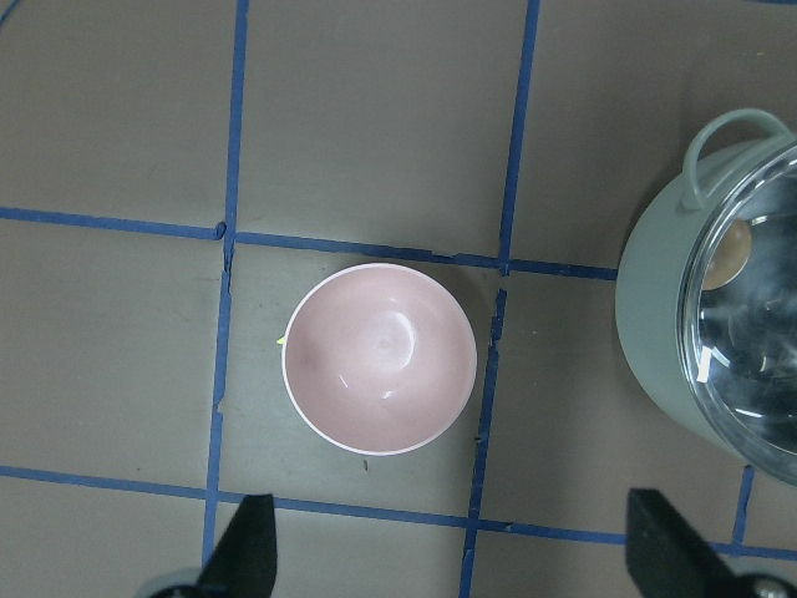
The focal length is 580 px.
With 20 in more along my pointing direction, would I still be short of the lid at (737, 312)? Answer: no
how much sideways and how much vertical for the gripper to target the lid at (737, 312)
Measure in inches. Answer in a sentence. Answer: Getting the TCP in line with the lid at (737, 312) takes 10.0 in right and 0.7 in up.
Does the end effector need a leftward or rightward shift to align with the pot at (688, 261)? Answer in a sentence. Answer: To reach the pot at (688, 261), the hand has to go right.
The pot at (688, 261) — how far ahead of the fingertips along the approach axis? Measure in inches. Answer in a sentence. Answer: In the gripper's forward direction, the gap from the tips to the pot at (688, 261) measures 8.7 in.
